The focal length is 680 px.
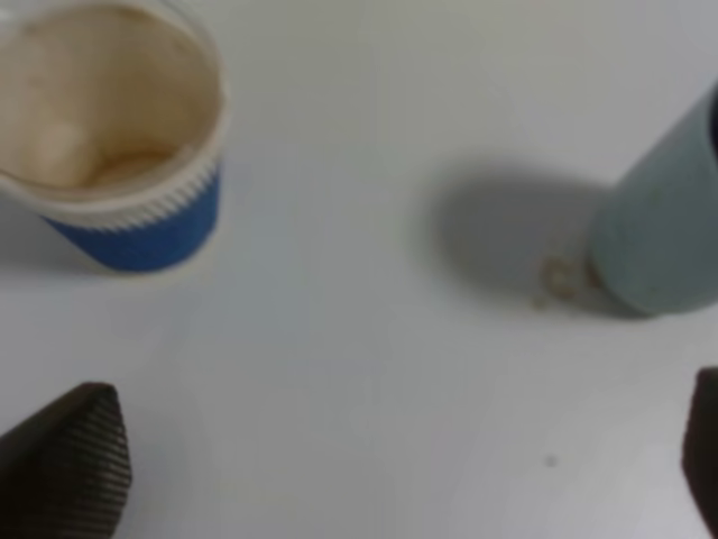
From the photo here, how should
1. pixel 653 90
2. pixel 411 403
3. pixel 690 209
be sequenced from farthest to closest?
pixel 653 90, pixel 411 403, pixel 690 209

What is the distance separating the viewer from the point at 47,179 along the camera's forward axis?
22.1 cm

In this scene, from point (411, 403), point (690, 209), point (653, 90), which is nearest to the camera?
point (690, 209)

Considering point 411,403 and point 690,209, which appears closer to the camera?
point 690,209

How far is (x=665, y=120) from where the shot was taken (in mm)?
313

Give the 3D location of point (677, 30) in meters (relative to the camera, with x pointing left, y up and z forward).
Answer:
(-0.155, 0.114, 0.335)

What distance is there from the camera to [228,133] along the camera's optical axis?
28.9 cm

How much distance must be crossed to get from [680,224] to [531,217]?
7.7cm

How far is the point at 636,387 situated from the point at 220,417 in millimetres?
156

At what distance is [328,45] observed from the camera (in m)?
0.31

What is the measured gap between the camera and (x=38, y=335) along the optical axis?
0.25 metres

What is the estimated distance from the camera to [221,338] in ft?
0.83

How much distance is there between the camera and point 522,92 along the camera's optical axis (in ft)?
1.02

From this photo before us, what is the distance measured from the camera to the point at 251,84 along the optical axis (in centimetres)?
30.0

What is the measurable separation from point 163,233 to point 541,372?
14.7 cm

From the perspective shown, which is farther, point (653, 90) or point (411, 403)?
point (653, 90)

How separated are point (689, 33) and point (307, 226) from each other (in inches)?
8.45

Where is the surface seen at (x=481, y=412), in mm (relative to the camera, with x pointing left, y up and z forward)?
(-45, -54, 252)

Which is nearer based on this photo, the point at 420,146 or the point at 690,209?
the point at 690,209

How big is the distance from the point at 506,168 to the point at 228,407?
152 mm

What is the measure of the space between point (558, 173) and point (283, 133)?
0.12 meters

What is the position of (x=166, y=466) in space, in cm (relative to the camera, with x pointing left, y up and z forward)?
(6.5, -6.9, 23.4)

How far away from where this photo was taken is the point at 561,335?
0.27 m
